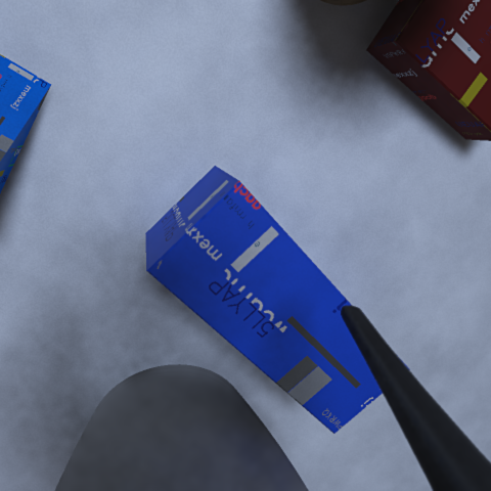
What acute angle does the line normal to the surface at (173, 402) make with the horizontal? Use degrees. 11 degrees
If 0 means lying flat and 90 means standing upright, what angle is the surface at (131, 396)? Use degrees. 77 degrees
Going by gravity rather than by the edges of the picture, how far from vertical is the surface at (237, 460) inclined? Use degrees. 6 degrees
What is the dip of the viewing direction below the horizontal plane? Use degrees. 66 degrees
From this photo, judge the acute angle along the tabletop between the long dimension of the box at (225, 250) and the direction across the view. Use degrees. 49 degrees
